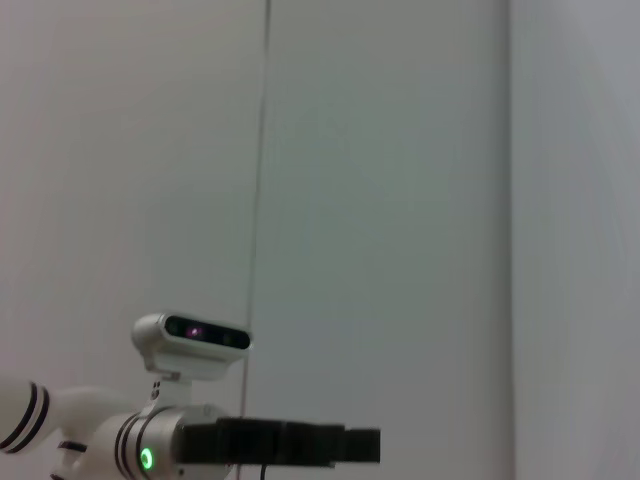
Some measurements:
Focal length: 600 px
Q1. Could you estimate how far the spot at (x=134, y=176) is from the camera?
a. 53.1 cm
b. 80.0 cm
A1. b

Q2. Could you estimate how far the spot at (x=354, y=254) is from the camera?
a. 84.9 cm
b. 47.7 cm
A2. a

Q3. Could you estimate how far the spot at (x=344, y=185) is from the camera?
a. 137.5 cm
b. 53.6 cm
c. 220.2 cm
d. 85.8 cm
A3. d

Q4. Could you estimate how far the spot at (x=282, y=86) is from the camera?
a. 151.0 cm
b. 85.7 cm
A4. b

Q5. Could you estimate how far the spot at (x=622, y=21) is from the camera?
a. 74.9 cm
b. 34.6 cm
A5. a

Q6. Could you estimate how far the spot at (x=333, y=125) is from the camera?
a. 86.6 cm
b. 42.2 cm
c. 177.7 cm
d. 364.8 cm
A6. a

